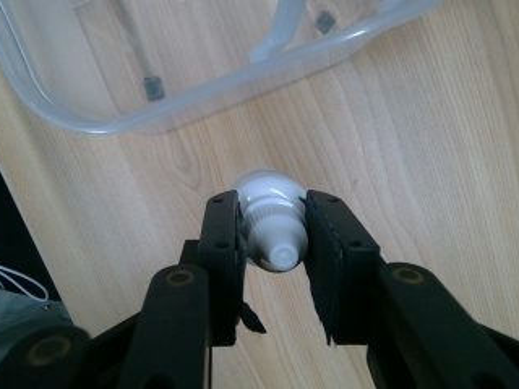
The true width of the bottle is 16 mm.
